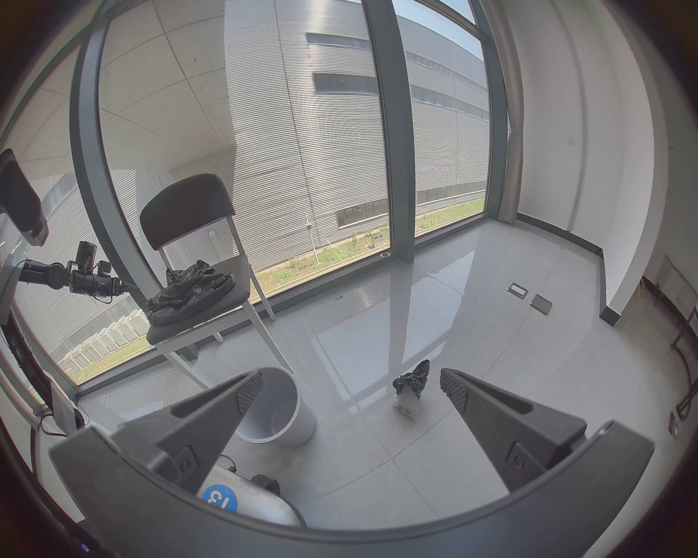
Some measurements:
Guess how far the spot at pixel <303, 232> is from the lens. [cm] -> Around 102.0 centimetres
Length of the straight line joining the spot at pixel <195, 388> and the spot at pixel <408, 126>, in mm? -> Around 1734 millimetres
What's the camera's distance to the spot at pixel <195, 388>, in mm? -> Around 676 millimetres
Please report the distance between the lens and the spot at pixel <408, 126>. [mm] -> Around 822 millimetres
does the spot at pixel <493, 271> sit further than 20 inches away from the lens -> Yes
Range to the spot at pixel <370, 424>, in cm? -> Around 54.0 centimetres
